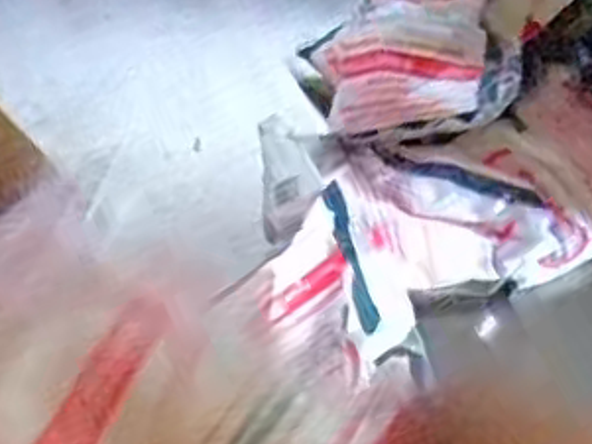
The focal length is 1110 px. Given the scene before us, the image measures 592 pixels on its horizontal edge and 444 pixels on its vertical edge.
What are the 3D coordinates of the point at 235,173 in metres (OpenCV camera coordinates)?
(-0.032, -0.025, 0.592)

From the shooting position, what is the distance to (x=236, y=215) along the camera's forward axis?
57.6 centimetres

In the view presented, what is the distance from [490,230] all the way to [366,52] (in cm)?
10.6

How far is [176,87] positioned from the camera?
0.640m

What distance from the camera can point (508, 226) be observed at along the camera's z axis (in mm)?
536

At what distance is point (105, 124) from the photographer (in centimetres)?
62.2

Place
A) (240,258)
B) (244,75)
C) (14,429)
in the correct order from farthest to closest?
(244,75)
(240,258)
(14,429)

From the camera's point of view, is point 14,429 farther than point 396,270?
No

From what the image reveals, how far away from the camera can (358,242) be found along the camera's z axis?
525mm

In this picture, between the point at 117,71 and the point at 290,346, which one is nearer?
the point at 290,346

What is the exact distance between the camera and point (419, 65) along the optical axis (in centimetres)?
53.4

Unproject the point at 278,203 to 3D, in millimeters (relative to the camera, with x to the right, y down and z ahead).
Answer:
(-9, -9, 557)

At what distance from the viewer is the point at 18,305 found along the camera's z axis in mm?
220

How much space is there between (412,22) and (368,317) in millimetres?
150

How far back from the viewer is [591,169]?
1.830ft

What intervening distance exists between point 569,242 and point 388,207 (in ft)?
0.303

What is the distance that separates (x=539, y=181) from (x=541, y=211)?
0.83 inches

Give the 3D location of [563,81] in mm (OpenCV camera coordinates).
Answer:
(136, -72, 559)

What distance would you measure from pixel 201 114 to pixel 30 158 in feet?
0.910

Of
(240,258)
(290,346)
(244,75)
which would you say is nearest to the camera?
(290,346)

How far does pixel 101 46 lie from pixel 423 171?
23.1 cm

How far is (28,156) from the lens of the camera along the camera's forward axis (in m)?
0.350

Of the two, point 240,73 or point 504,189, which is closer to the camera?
point 504,189
